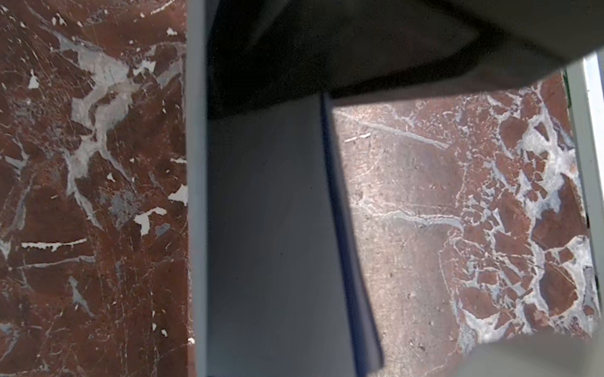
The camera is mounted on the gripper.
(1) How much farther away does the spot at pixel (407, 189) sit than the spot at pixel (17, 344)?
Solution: 6.6cm
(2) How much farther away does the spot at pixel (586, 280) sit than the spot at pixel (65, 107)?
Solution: 6.6cm
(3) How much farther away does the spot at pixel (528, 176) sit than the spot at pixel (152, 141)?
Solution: 5.4cm
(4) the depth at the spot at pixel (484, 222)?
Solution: 25.5cm
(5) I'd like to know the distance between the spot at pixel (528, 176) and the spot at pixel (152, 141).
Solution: 20.6cm
